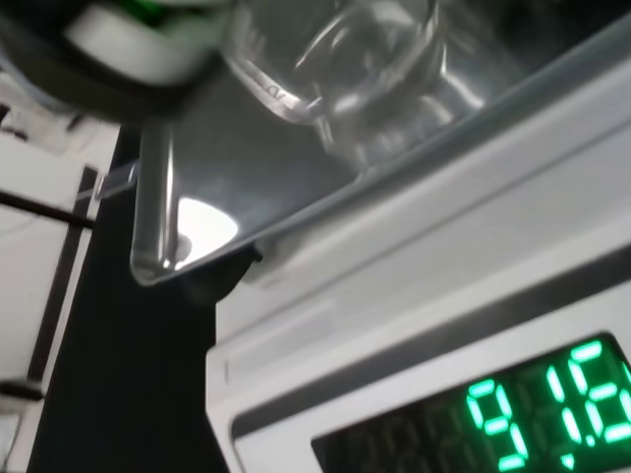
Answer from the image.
Say the depth of pixel <354, 306>. Roughly is fine.
approx. 156 millimetres
Say the depth of pixel <235, 91>. Roughly is fine.
approx. 210 millimetres
Say the depth of pixel <156, 181>. Roughly is fine.
approx. 208 millimetres
Say the depth of pixel <284, 177>. Roughly is fine.
approx. 174 millimetres
Say the depth of pixel <225, 233>. Roughly is fine.
approx. 179 millimetres
Say the depth of pixel <619, 450>. Roughly is fine.
approx. 121 millimetres
So how far away from us is pixel <600, 10> in this picture? Roughly is fine.
approx. 129 millimetres
